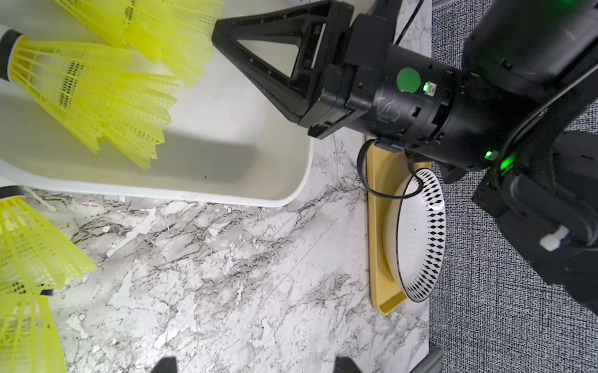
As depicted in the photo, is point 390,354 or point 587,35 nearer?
point 587,35

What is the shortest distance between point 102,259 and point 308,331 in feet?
0.874

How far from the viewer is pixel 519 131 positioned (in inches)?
7.94

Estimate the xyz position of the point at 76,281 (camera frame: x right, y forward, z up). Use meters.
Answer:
(-0.152, 0.193, -0.062)

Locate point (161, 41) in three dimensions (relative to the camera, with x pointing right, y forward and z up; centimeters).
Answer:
(-9.5, 20.6, 9.3)

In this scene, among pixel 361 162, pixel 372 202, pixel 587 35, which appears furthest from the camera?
pixel 372 202

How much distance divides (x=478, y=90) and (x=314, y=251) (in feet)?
0.807

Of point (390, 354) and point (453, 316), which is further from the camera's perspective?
point (453, 316)

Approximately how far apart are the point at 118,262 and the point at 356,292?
349 mm

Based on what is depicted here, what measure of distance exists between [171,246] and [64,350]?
9.7cm

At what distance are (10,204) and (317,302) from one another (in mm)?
339

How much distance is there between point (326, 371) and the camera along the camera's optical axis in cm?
42.0

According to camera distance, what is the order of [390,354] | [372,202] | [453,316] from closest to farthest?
[372,202] < [390,354] < [453,316]

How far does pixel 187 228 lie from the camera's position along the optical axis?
0.853ft

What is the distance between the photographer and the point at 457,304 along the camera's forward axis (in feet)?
2.419

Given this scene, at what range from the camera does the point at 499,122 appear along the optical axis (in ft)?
0.703

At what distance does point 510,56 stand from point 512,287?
62.4 cm

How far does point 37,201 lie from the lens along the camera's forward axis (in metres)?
0.176

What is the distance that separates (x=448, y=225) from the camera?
29.42 inches

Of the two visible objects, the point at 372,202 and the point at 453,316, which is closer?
the point at 372,202

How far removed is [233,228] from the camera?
0.299 metres

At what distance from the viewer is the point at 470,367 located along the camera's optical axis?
725mm

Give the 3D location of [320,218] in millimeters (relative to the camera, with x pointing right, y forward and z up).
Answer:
(24, 408, -39)
